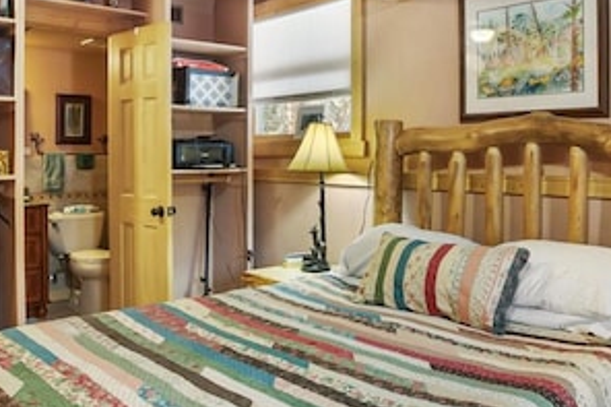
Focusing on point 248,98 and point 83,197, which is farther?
point 83,197

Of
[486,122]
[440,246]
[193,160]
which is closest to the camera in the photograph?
[440,246]

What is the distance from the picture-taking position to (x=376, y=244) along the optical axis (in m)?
2.75

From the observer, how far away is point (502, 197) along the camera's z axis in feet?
9.10

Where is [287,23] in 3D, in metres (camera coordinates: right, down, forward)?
(-0.11, -1.22, 4.03)

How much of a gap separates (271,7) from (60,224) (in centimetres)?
211

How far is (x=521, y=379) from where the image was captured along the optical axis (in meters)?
1.66

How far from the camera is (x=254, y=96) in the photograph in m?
4.30

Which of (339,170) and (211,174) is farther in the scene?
(211,174)

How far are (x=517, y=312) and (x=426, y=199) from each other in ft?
3.21

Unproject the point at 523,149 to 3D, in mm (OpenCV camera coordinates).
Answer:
(1016, -254, 2766)

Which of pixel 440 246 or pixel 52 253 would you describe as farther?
pixel 52 253

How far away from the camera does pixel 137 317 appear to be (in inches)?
90.7

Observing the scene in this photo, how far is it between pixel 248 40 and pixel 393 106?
127 cm

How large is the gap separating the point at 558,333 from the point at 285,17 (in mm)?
2788

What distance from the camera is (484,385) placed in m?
1.63

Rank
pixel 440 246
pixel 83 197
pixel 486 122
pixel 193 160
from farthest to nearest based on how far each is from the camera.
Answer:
pixel 83 197, pixel 193 160, pixel 486 122, pixel 440 246

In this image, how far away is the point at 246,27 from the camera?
4103 mm

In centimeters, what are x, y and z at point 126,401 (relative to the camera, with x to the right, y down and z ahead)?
(-42, 46, 157)

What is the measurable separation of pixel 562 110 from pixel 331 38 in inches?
63.5

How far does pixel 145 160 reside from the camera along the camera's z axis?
3.74 metres

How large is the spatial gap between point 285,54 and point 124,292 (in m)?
1.83

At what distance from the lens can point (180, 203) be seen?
4.23 meters
